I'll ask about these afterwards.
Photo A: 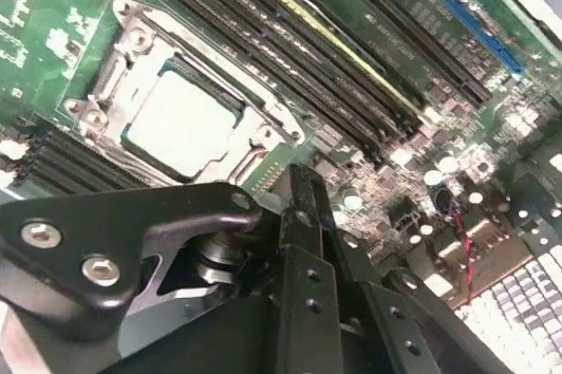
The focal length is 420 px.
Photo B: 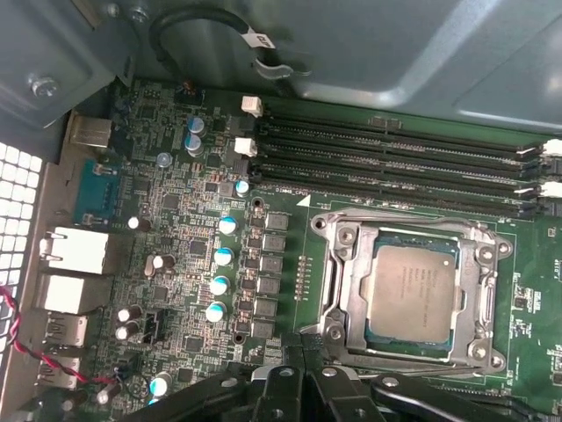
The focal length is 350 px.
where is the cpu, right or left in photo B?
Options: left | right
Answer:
right
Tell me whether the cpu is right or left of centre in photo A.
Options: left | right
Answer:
left
